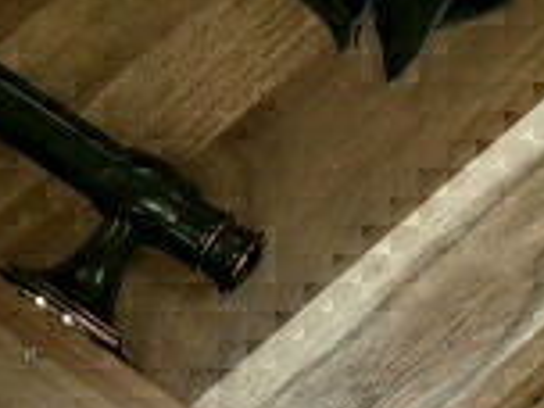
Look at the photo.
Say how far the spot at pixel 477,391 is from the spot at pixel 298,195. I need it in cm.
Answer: 10.1 centimetres
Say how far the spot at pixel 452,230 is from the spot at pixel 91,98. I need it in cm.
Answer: 15.2 centimetres
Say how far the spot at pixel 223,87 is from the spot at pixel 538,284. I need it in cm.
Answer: 14.4 centimetres
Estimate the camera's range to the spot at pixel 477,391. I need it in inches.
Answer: 16.8 inches
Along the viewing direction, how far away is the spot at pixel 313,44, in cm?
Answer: 44.9 centimetres
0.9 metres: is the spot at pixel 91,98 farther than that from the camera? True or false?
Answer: false
